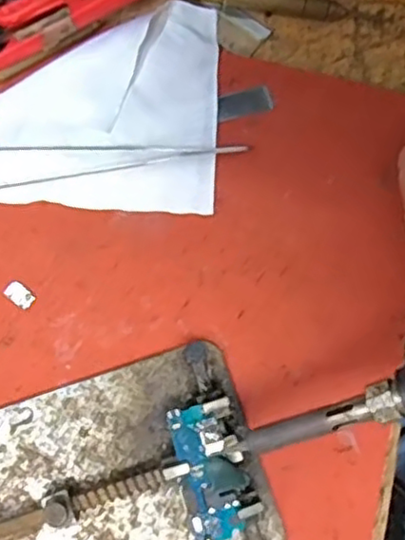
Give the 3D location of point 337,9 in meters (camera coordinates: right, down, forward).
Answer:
(0.057, -0.110, 0.287)

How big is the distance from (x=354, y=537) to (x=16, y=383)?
134 millimetres

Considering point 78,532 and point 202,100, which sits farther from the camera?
point 202,100

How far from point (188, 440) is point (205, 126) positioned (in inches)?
4.80

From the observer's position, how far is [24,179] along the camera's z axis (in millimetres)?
260

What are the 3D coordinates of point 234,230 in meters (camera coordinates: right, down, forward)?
(0.012, -0.016, 0.265)

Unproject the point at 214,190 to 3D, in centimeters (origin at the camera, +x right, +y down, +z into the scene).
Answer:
(0.5, -3.2, 26.7)

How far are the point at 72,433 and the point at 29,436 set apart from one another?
0.051ft

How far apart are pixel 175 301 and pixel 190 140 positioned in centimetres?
6.4

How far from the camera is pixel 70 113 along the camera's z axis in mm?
264

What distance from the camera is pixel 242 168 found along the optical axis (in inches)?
10.62

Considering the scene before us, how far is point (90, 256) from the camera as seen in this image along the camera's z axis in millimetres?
259

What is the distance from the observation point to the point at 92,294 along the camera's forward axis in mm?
257

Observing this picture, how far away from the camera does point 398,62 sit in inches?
11.37

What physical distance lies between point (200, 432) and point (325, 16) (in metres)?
0.179

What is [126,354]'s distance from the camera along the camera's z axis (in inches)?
9.99

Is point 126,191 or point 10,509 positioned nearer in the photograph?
point 10,509

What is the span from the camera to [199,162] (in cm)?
26.8

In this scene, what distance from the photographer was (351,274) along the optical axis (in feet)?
0.869

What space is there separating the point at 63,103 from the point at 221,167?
0.222ft
